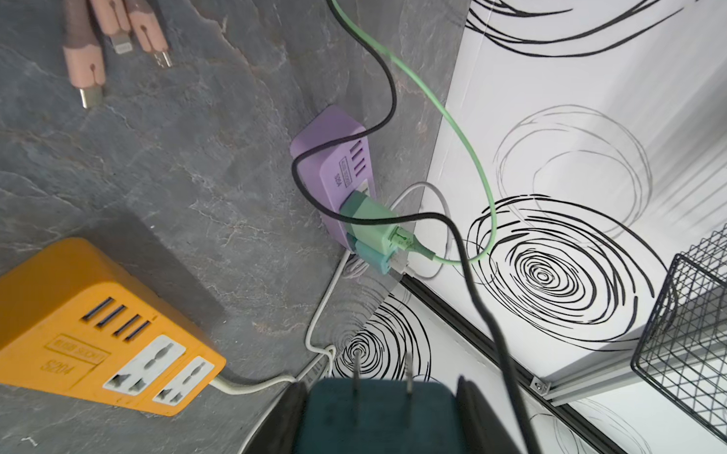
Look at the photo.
What's the camera depth reading for the spot at (208, 344)? [centimeters]
Answer:
It's 25.1 cm away.
What's the camera depth reading for the spot at (275, 29)? [centimeters]
Answer:
It's 17.4 cm away.
What's the camera depth reading for the spot at (419, 172)? [centimeters]
Answer:
It's 49.3 cm away.
What's the camera depth reading for the spot at (210, 372)? [centimeters]
Answer:
It's 26.9 cm away.
